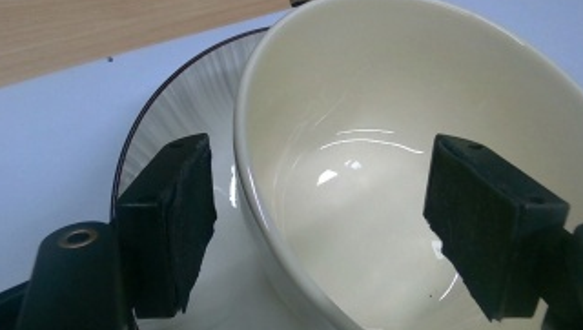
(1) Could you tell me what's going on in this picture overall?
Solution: A gripper is held over a shiny, empty bowl that overlaps a ribbed, dark-rimmed dish. They sit on a pale bluish-white surface, with a strip of wood-coloured surface at the top left.
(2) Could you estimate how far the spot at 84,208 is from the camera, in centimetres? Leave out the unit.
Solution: 14.7
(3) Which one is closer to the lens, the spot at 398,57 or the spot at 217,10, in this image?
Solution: spot at 398,57
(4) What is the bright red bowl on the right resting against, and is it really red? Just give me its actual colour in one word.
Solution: Cream
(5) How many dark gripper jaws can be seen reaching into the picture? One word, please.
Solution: Two
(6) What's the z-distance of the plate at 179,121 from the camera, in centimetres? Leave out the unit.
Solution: 14.9
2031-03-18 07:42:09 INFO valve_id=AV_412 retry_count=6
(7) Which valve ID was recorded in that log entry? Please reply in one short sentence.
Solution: The recorded valve ID is AV_412.
